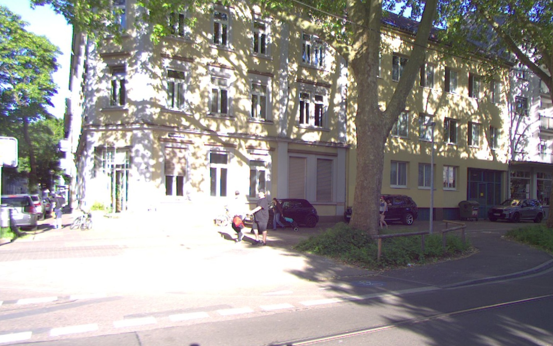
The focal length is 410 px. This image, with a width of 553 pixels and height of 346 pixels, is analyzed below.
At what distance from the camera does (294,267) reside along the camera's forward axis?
923cm

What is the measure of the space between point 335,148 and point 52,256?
709 inches

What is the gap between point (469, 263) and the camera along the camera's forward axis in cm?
947

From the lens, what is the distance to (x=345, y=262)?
9.84 metres

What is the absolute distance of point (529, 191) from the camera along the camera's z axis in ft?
114

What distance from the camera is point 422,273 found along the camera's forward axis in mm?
8536

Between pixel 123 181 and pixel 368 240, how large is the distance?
13.5 m

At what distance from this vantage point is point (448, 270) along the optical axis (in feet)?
28.7

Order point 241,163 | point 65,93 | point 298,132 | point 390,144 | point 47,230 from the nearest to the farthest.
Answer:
point 47,230 → point 241,163 → point 298,132 → point 390,144 → point 65,93

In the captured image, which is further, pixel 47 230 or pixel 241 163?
pixel 241 163

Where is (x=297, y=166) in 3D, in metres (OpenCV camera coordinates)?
(1.26, -0.35, 24.25)

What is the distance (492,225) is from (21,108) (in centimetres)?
3147

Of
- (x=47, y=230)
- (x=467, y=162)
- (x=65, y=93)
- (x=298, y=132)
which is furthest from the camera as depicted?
(x=65, y=93)

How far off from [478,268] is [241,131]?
50.6 feet

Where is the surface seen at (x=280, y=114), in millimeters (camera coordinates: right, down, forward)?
(268, -3175, 23549)

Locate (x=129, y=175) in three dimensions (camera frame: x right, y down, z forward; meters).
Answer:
(-7.01, 0.14, 20.05)

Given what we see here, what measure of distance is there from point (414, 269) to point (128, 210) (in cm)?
1420

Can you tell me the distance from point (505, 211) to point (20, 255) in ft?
95.7

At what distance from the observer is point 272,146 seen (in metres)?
23.3

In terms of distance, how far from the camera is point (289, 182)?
23941 mm

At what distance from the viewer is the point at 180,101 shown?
2144cm

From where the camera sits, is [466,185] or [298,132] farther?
[466,185]

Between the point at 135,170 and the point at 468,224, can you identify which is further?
the point at 468,224
